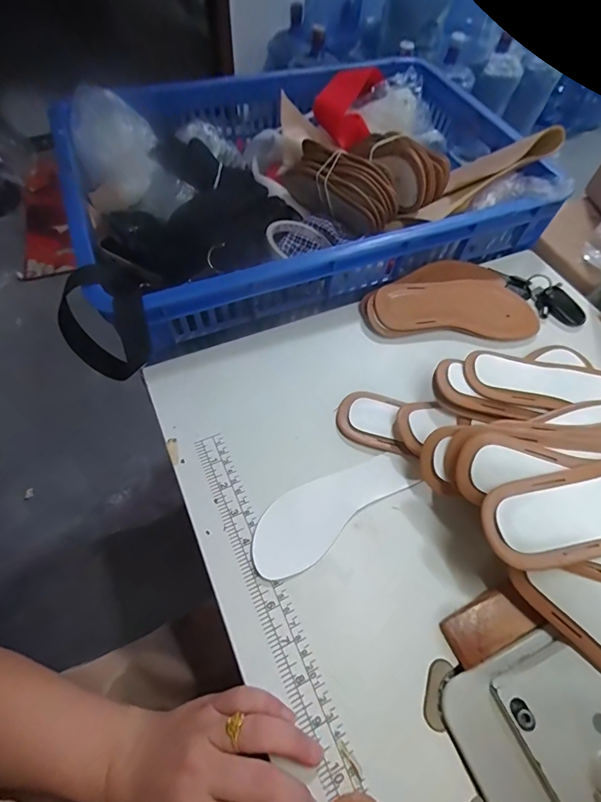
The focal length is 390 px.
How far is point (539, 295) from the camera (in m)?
0.481
